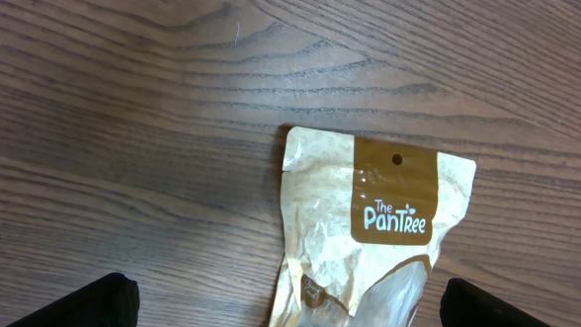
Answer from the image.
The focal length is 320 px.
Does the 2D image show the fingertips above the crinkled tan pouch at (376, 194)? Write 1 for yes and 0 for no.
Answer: 0
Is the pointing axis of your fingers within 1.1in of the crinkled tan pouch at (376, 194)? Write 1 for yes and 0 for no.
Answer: 0
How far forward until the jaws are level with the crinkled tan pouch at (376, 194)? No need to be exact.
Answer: approximately 11cm
